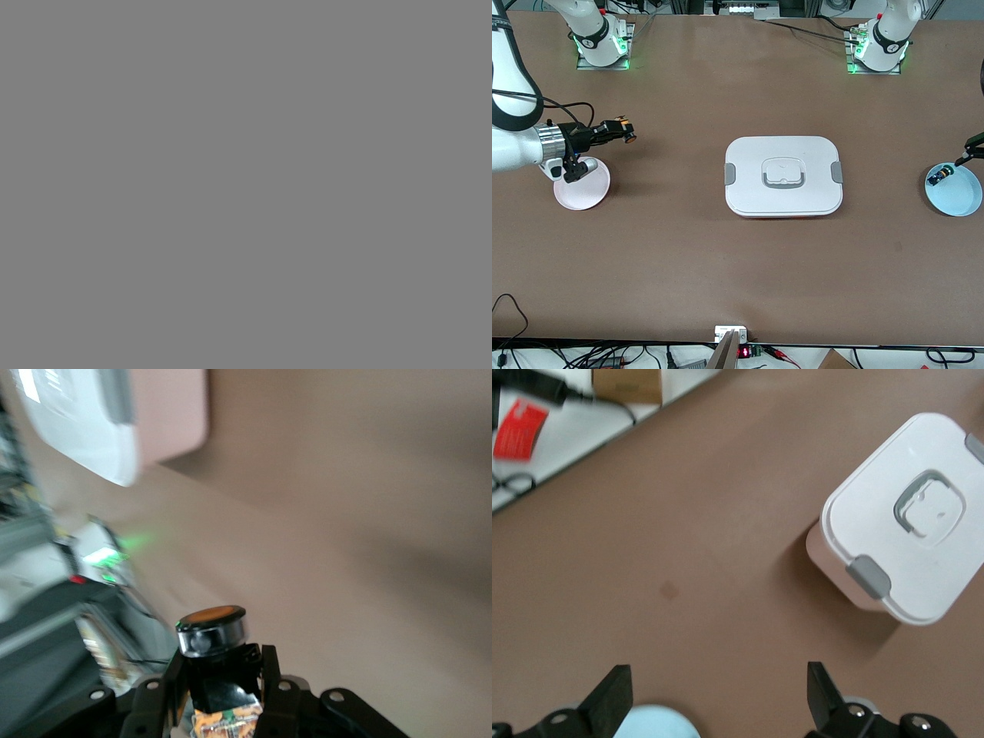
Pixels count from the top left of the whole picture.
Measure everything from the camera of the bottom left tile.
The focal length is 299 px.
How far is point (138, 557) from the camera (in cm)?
85.9
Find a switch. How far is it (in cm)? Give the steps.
Position in the image: (212, 631)
Edge pixels: (178, 638), (245, 625)
Apparent span = √((245 − 178)² + (638 − 625)²) = 68 px
Real span ≈ 3.2 cm
Distance from the camera = focal length × real span ÷ apparent span = 299 × 3.2 ÷ 68 = 14.1 cm
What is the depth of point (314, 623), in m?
0.460
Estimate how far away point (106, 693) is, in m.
0.110
